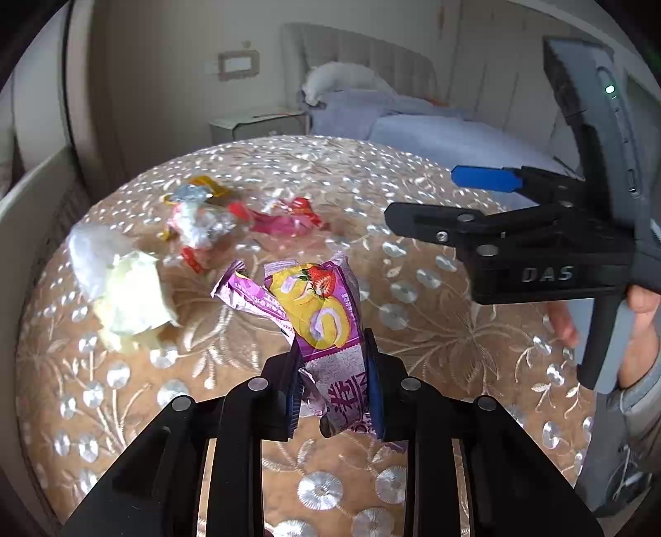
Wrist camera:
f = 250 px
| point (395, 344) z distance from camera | 18 centimetres. |
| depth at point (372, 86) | 139 centimetres. |
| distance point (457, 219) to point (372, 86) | 185 centimetres. |
